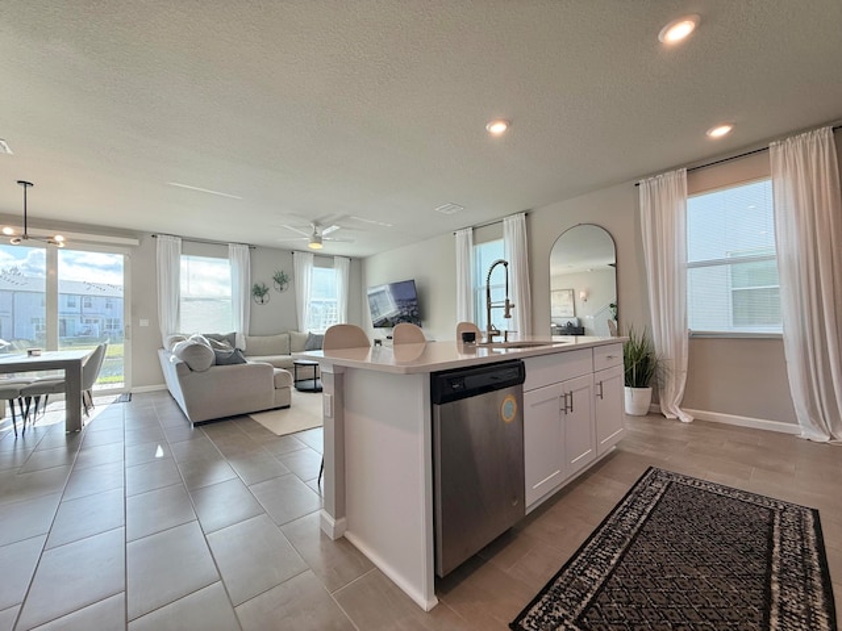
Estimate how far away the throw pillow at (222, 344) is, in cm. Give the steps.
Opposite edges: (209, 343), (233, 347)
Actual size: about 34.5 cm
Size in the image = sqrt((233 - 209)^2 + (347 - 343)^2) = 24 px
Focal length: about 330 px
Distance = focal length * actual size / size in the image = 330 * 34.5 / 24 = 474.4 cm
